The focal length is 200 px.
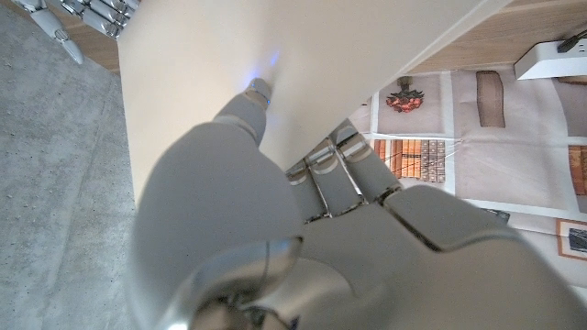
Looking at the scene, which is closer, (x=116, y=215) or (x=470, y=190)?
(x=470, y=190)

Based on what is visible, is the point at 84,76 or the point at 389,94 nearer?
the point at 389,94

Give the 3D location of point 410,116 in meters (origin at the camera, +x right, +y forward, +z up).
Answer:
(0.350, 0.589, 0.142)

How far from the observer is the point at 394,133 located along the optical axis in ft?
1.947

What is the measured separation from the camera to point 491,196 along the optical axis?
0.491m

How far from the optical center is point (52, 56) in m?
0.655

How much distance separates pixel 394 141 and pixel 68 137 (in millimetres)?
1062

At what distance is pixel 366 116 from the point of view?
0.631 metres

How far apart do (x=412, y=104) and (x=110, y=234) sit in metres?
1.176

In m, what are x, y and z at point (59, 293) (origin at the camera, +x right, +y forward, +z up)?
(-0.775, 0.689, -0.383)

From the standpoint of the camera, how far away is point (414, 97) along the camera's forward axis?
59.7cm

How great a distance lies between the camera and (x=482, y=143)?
517 millimetres

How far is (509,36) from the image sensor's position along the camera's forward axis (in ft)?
1.541

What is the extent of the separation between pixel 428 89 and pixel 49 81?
116.7 cm

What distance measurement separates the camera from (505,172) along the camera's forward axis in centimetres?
49.0

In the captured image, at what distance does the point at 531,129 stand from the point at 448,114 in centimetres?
17.2

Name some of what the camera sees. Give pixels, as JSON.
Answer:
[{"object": "file", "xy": [203, 82]}]
